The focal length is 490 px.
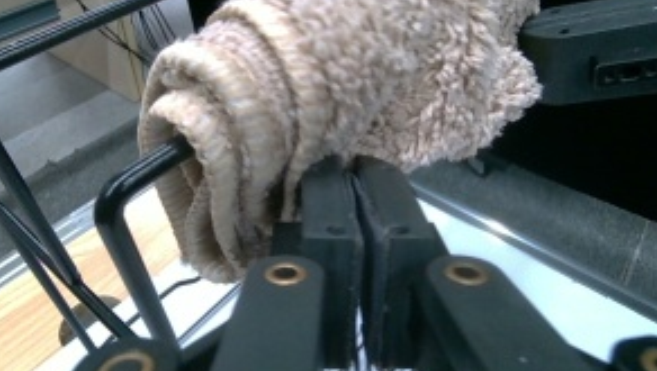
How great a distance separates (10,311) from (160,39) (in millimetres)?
1461

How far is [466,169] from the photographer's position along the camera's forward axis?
1.408m

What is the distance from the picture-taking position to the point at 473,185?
1.362 meters

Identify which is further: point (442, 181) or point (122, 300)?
point (442, 181)

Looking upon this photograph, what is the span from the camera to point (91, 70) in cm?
163.7

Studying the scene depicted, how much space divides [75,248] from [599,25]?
1.340 feet

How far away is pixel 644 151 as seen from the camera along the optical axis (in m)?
0.975

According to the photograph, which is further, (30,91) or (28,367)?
(30,91)

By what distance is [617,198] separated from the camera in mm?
1081

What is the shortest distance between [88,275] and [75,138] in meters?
1.207

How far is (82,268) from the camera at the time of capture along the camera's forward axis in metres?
0.391

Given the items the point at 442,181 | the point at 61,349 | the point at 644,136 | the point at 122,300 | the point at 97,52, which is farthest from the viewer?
the point at 97,52

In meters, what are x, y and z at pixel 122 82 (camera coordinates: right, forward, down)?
(-0.675, 1.548, -0.339)

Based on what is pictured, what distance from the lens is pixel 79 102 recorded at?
155.8cm

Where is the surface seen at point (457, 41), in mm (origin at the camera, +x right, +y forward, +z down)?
(34, 131, -38)

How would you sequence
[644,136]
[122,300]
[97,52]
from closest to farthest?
1. [122,300]
2. [644,136]
3. [97,52]

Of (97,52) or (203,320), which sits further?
(97,52)

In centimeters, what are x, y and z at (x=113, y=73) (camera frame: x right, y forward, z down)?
(-70.5, 154.5, -36.9)

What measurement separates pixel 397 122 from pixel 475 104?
1.12 inches

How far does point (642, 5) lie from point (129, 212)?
409mm

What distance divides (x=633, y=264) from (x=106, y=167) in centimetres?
136.6

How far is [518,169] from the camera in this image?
1.409 metres

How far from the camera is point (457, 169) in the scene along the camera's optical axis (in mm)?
1405
